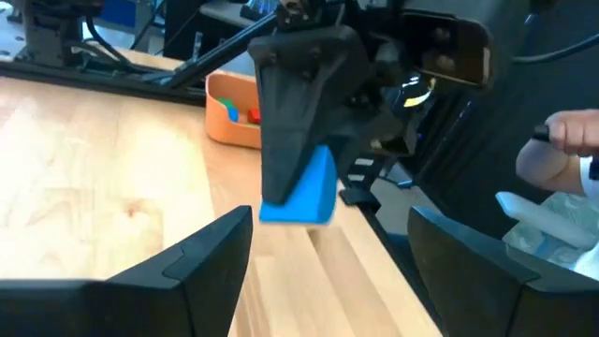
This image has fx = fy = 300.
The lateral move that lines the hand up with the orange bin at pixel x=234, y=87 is 0.113 metres left.
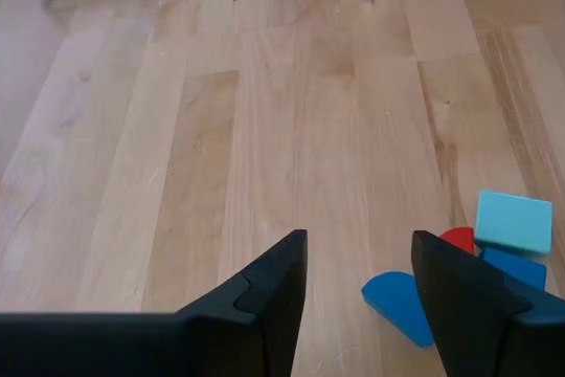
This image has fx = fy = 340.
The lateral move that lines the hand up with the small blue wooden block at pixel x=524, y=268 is 0.083 metres right.
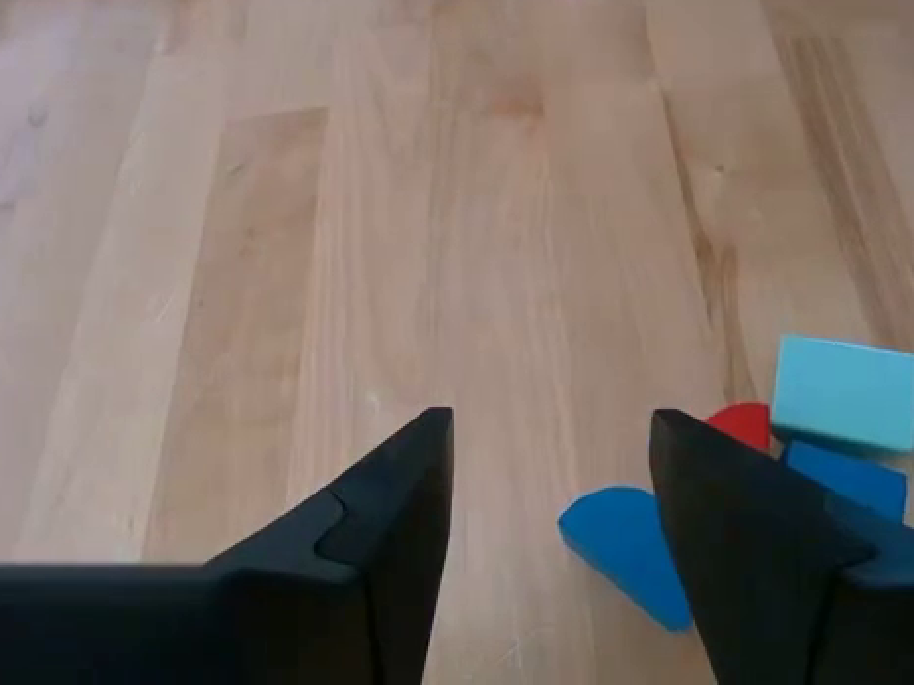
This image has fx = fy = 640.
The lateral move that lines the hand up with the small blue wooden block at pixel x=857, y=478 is 0.082 metres right.
